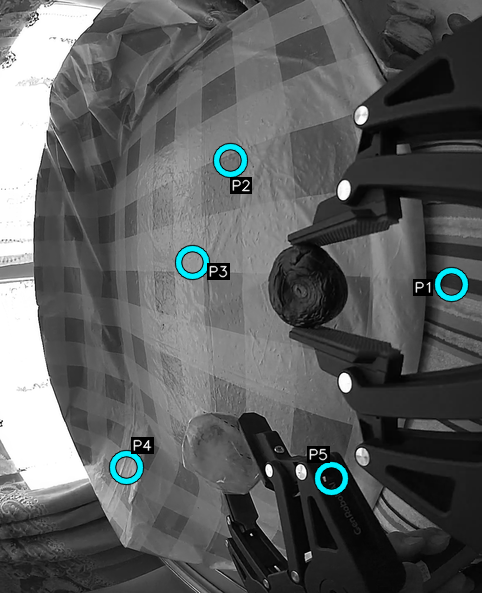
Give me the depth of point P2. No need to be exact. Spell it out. twenty-two centimetres
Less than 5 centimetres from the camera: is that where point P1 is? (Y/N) N
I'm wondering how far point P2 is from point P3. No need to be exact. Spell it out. eleven centimetres
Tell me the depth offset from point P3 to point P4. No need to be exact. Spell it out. fourteen centimetres
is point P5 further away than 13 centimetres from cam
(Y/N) N
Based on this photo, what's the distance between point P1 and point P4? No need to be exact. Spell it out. sixty centimetres
